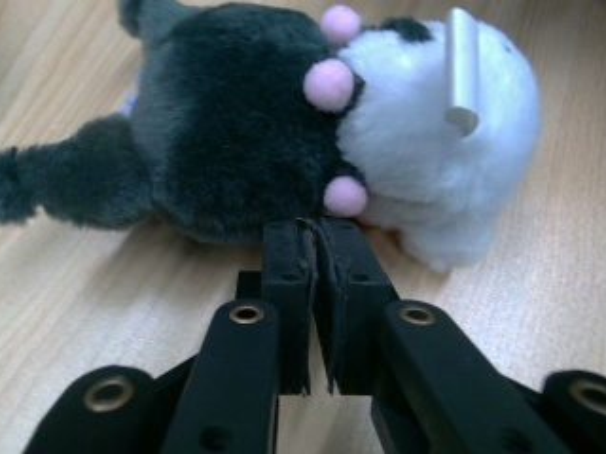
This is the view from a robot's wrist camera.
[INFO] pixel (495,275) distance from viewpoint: 12.4 cm
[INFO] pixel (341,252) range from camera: 8.3 cm
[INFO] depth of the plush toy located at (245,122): 9.3 cm
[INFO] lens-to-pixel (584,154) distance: 14.4 cm
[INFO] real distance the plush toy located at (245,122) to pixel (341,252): 3.7 cm
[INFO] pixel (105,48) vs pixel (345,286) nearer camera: pixel (345,286)
